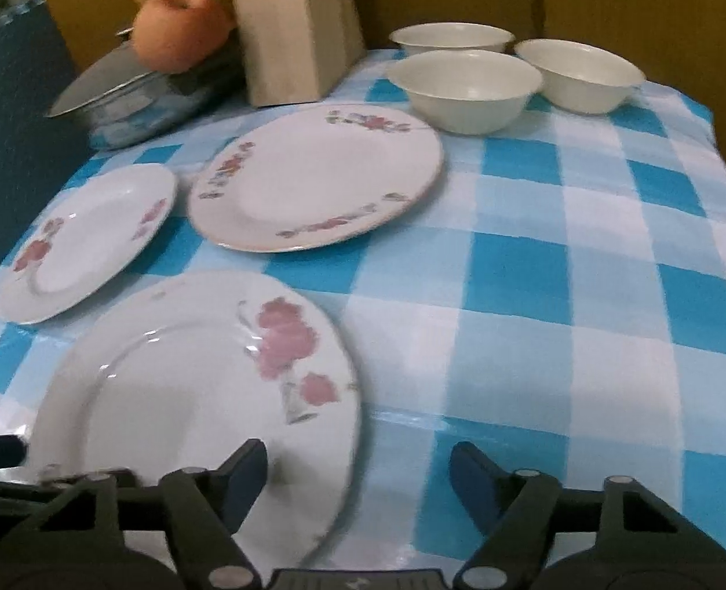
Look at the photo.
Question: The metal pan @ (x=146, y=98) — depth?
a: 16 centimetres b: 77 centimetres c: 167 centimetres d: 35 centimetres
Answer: d

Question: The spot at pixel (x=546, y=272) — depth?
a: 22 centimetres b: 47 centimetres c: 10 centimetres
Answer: a

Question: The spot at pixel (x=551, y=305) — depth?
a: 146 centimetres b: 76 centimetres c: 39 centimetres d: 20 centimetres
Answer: d

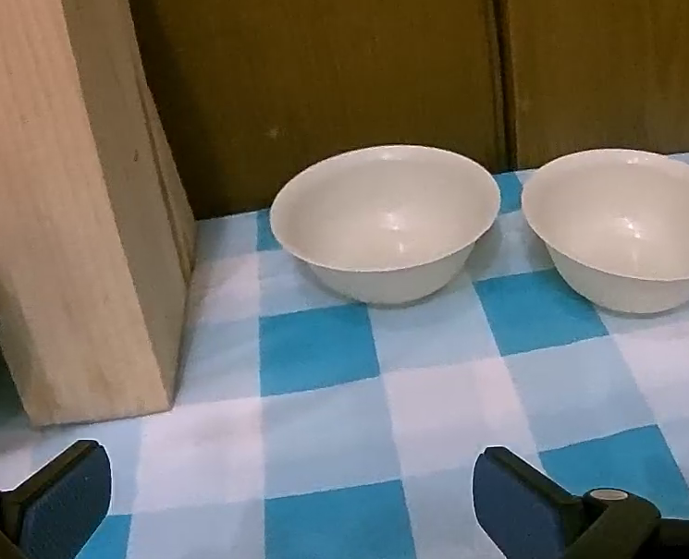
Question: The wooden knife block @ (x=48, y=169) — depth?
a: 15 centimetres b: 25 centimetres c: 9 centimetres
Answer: b

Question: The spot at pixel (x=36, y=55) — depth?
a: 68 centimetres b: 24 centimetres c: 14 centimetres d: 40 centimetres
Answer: b

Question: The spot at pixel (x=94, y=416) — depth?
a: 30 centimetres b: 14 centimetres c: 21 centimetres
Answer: a

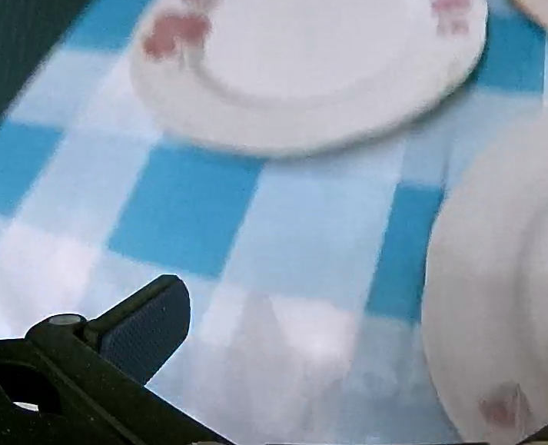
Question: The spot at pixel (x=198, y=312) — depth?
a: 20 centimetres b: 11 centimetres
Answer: a

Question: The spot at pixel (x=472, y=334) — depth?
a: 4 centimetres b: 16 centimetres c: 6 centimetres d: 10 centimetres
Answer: b

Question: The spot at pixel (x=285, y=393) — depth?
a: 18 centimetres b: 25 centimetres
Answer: a

